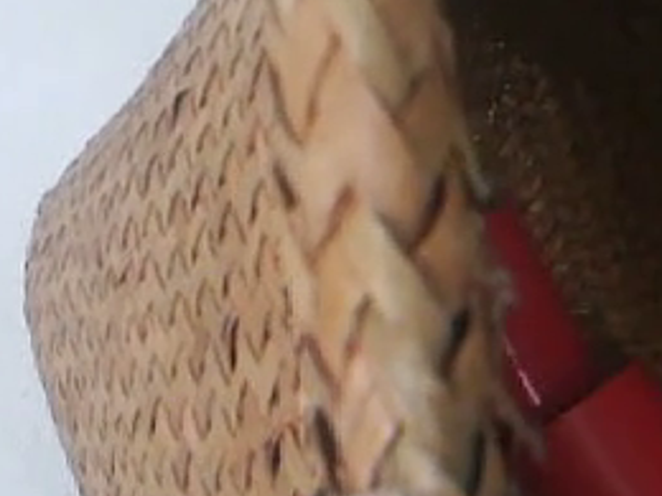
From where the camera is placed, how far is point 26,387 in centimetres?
42.0

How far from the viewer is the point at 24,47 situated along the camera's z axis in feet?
1.635

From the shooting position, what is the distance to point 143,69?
50.7cm

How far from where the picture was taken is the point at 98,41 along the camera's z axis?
1.671 ft

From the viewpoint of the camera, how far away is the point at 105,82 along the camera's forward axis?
49.8 centimetres
